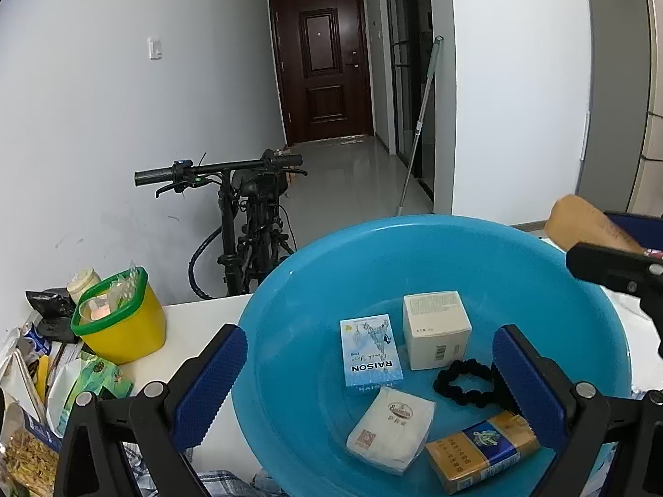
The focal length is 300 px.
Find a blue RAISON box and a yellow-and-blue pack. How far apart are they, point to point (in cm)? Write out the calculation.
Blue RAISON box: at (371, 356), depth ≈ 28.3 cm
Yellow-and-blue pack: at (481, 452), depth ≈ 17.3 cm
Offset in the image plane ≈ 9.6 cm
Depth offset = 28.3 - 17.3 = 11.0 cm
Distance = √(offset in the image plane² + depth offset²) = √(9.6² + 11.0²) = 14.6 cm
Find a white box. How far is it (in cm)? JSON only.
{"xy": [436, 329], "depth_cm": 26.2}
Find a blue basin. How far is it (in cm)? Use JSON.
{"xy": [468, 223], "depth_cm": 35.2}
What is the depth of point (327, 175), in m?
2.858
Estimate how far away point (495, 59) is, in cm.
115.9
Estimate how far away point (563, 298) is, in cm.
26.1
